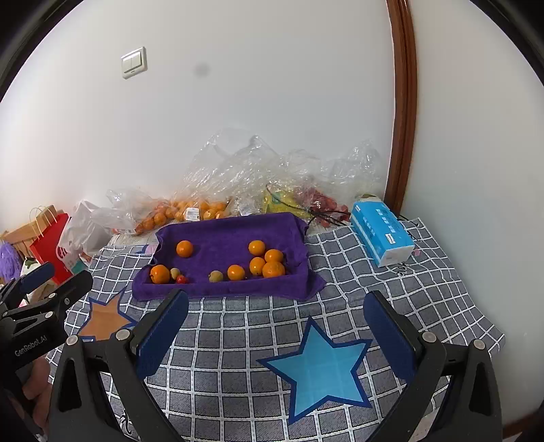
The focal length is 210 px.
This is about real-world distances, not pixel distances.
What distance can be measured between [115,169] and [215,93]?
423 millimetres

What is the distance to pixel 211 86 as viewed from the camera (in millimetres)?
446

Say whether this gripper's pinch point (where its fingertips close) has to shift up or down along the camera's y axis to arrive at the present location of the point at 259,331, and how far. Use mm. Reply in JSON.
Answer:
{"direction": "down", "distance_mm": 125}

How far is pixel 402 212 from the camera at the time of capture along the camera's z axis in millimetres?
646

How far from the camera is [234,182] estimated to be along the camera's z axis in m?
0.56

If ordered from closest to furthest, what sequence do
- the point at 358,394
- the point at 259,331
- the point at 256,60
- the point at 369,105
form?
1. the point at 358,394
2. the point at 259,331
3. the point at 256,60
4. the point at 369,105

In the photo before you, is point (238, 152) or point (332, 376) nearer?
point (332, 376)

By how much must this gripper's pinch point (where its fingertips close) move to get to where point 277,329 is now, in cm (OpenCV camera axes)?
(0.1, 12.2, 18.2)

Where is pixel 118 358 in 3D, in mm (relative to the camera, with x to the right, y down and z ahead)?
(-54, 44, 47)

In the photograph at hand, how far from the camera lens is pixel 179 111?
0.47m

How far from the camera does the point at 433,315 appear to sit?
27.6 centimetres

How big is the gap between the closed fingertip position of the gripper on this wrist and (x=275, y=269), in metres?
0.25

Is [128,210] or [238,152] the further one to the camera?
[238,152]

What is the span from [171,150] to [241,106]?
0.24m

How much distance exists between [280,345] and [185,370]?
0.509 feet

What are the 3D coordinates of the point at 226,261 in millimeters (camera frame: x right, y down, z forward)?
(-107, 64, 440)

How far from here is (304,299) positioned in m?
0.35

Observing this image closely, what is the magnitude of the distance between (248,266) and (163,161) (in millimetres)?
427

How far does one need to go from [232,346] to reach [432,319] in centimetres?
34.7

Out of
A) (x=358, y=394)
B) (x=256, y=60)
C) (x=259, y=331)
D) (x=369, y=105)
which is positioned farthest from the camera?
(x=369, y=105)

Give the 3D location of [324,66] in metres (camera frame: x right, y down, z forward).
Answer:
(0.132, -0.451, 0.431)

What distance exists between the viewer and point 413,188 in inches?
22.14

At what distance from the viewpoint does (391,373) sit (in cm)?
22.1

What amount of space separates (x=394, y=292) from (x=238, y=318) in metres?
0.28

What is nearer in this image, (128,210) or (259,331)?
(259,331)

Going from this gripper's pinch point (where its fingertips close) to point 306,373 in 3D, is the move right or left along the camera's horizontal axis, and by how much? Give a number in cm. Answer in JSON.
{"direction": "right", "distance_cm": 4.2}

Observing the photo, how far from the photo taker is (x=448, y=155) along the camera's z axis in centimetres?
37.6
